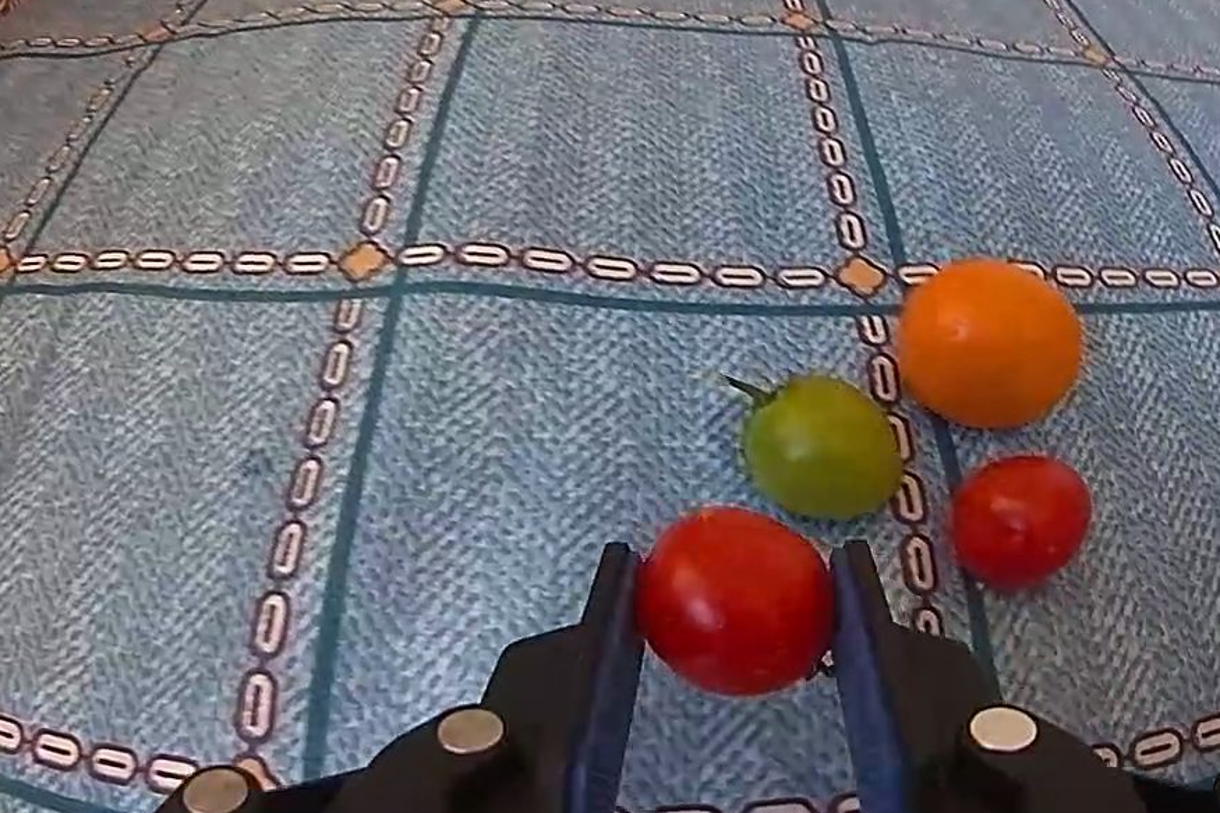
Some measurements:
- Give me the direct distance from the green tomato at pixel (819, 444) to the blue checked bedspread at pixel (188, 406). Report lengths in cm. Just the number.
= 14.3
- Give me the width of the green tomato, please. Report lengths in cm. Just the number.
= 3.1
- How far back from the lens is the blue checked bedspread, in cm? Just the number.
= 17.0
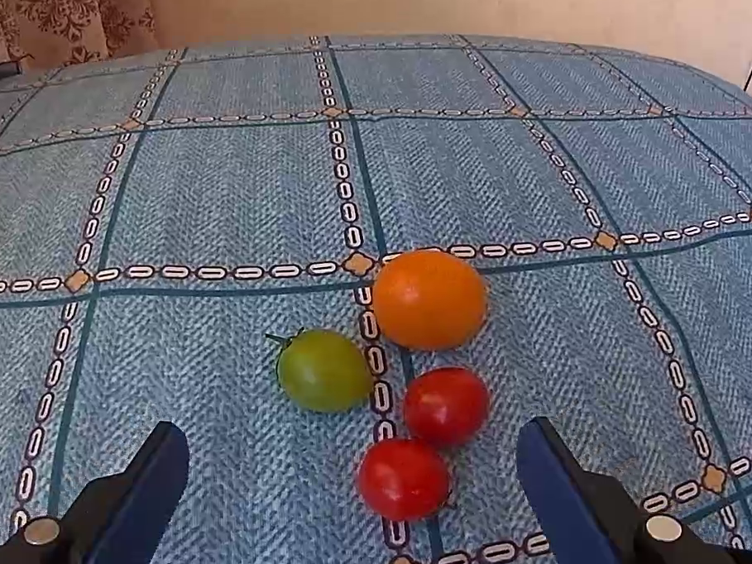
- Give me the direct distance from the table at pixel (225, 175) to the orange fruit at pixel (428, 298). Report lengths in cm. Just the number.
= 13.8
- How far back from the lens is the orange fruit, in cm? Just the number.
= 17.5
